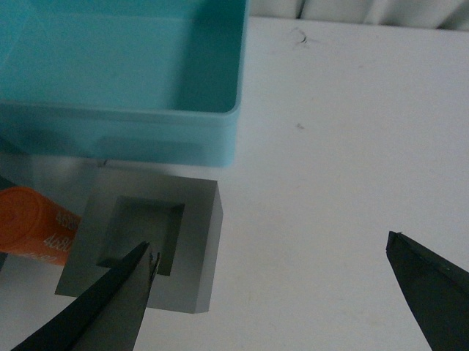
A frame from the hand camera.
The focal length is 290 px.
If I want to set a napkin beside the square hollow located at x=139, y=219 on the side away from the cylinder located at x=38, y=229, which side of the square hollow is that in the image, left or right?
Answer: right
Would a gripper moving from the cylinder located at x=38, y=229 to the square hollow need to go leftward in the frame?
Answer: no
